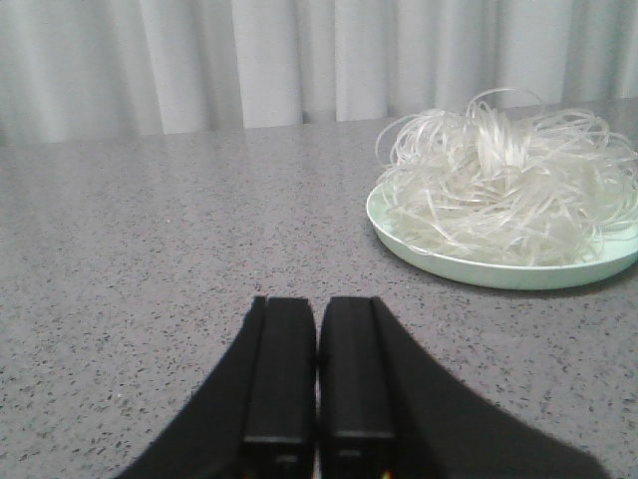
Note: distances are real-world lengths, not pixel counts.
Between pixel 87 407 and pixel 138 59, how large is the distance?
1.890ft

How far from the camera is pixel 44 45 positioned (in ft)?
2.143

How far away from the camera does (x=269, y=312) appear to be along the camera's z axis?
105 millimetres

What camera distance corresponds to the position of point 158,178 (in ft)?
1.677

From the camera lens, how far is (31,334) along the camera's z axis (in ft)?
0.890

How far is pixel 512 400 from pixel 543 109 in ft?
1.819

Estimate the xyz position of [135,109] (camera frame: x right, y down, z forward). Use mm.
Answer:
(-269, -157, 717)

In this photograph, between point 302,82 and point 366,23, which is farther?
point 302,82

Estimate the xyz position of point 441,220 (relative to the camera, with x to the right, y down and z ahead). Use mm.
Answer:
(73, 2, 293)

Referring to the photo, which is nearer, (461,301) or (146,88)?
(461,301)

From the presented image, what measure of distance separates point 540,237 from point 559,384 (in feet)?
0.310

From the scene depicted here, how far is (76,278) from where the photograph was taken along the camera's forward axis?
0.326 m

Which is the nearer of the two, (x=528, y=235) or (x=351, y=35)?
(x=528, y=235)

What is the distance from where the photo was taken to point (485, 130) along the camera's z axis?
0.317m

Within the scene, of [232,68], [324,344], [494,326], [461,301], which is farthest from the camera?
[232,68]

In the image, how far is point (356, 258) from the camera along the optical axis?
0.321m

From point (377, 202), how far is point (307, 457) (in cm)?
30.1

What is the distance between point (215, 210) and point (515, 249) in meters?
0.246

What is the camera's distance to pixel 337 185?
0.452 meters

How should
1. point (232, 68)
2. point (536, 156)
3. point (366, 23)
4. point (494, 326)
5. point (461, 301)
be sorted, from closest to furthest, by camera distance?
1. point (494, 326)
2. point (461, 301)
3. point (536, 156)
4. point (366, 23)
5. point (232, 68)

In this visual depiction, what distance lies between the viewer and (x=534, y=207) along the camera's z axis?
286 mm

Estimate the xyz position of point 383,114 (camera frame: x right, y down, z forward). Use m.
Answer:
(0.091, -0.147, 0.699)

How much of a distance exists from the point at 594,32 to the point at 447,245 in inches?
22.33
